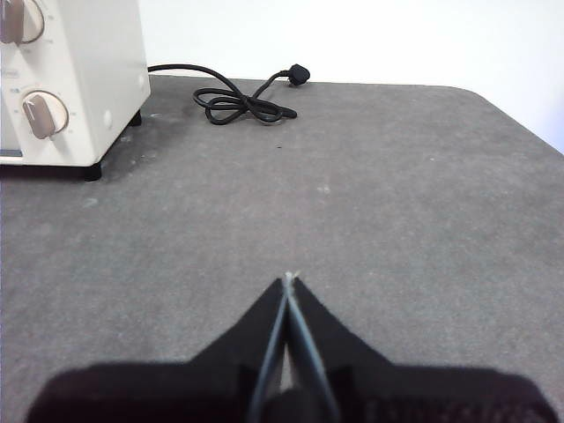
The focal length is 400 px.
From the viewpoint of this photo, the spot at pixel 439,277 is 315 millimetres away.
The spot at pixel 75,160 is at a depth of 365 millimetres.
As the crow flies, the spot at pixel 439,277 to the spot at pixel 505,274 is 57 millimetres.
Measured from the camera, the spot at pixel 469,276 sits behind the spot at pixel 136,388 by 266 millimetres.
The actual distance between the spot at pixel 236,82 and the spot at pixel 75,160 is close to 404 millimetres.
